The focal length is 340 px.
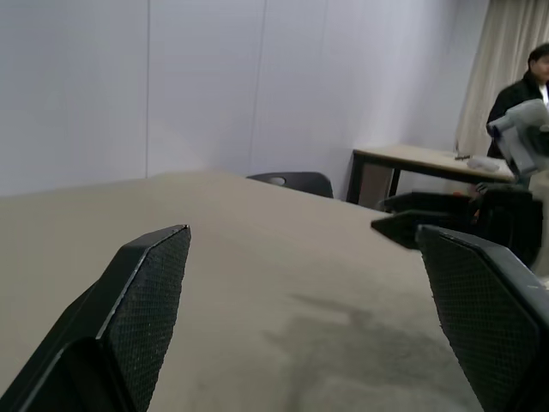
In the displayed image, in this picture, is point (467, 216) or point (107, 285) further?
point (467, 216)

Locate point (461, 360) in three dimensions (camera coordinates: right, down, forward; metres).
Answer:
(0.045, 0.037, 0.082)

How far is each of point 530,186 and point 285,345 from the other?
0.655ft

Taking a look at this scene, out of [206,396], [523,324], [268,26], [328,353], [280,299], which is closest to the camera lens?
[523,324]

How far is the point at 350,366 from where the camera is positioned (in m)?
0.240

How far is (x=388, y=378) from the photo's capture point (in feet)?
0.761

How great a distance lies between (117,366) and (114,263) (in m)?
0.021

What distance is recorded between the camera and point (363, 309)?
312mm

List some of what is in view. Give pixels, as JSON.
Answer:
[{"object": "person", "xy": [523, 86]}]

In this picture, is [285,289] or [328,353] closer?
[328,353]

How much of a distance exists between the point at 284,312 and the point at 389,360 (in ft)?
0.297

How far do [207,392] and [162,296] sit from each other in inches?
5.91

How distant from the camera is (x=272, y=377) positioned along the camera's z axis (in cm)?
22.0

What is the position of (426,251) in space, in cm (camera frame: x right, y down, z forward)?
(4.5, 1.3, 9.9)

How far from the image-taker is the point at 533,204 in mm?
216

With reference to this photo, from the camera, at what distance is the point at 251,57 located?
2.760ft

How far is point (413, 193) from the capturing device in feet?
0.774

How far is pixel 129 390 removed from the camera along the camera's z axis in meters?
0.064
